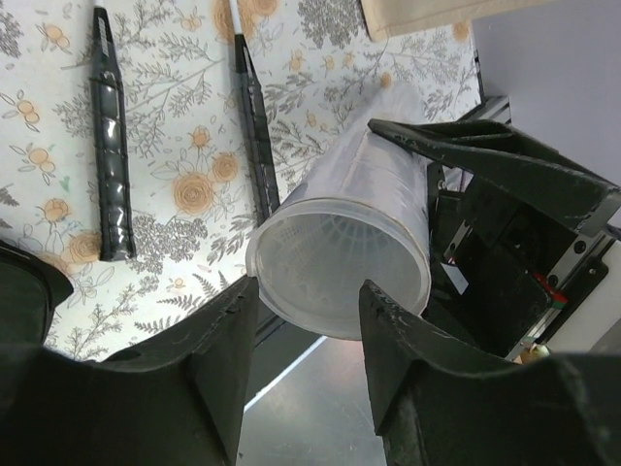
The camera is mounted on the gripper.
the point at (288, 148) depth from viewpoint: 0.427 m.
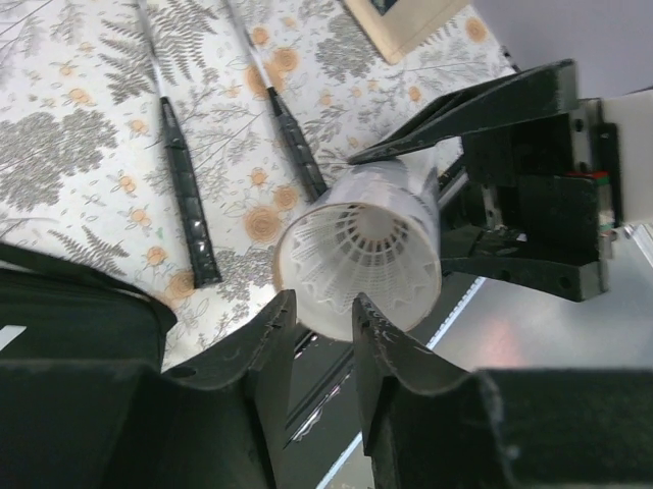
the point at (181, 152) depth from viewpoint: 0.399 m.
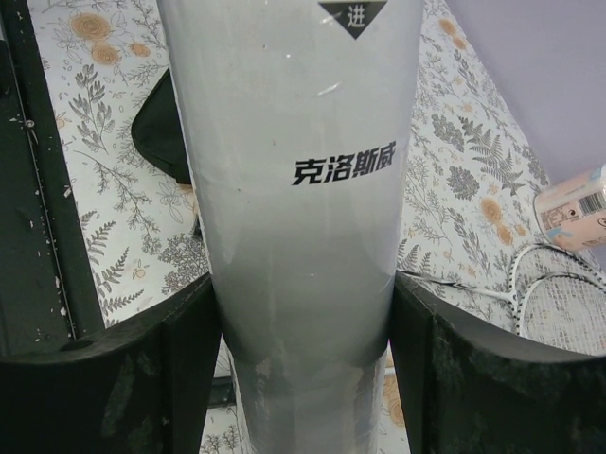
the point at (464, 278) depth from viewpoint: 0.484 m.
